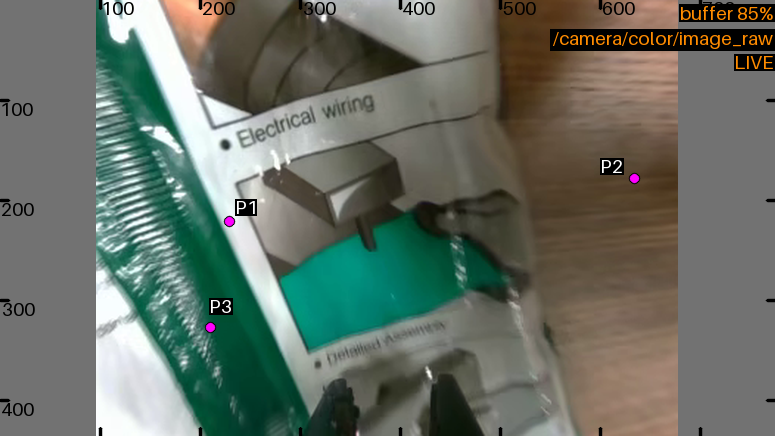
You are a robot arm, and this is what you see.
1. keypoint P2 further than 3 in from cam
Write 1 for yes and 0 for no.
1
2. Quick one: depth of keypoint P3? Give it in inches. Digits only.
3.5
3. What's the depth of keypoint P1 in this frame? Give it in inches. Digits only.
3.2
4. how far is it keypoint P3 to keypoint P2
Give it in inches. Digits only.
4.2
